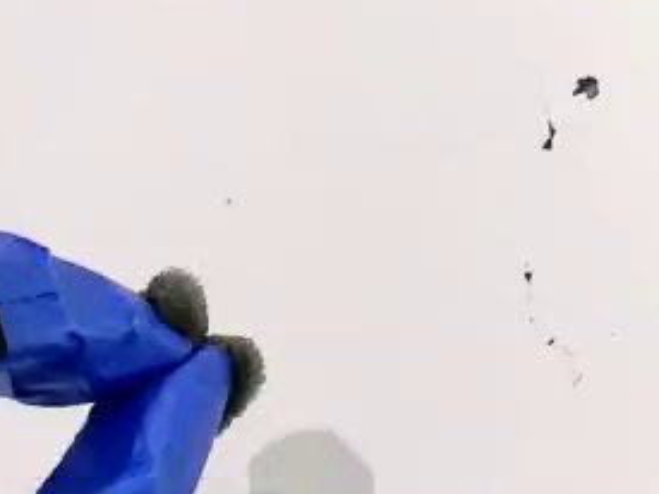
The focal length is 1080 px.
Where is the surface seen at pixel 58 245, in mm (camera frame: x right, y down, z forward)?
(-55, 0, 219)

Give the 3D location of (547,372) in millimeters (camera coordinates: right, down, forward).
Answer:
(30, 17, 148)

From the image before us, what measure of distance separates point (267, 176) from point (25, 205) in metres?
0.066

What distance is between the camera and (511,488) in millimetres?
145

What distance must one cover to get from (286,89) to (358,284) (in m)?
0.045

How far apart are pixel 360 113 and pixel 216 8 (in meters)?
0.051

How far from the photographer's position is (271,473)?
0.169 metres

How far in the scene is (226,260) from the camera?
0.191m

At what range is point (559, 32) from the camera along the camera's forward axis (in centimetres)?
16.7

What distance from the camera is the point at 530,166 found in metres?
0.161

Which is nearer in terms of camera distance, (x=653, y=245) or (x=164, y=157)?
(x=653, y=245)

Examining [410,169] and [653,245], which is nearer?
[653,245]

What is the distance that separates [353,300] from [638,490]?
54mm

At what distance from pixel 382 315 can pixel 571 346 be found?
0.104 ft

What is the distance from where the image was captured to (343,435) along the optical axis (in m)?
0.163

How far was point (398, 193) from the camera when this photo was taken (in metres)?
0.174

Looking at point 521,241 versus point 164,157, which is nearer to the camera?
point 521,241

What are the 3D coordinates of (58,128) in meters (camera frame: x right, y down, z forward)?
(-0.059, -0.026, 0.234)

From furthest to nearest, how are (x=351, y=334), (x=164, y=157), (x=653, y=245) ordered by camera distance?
(x=164, y=157)
(x=351, y=334)
(x=653, y=245)

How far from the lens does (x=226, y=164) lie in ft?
0.656

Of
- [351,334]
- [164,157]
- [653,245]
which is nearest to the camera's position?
[653,245]

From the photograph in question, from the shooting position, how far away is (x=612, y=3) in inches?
6.44
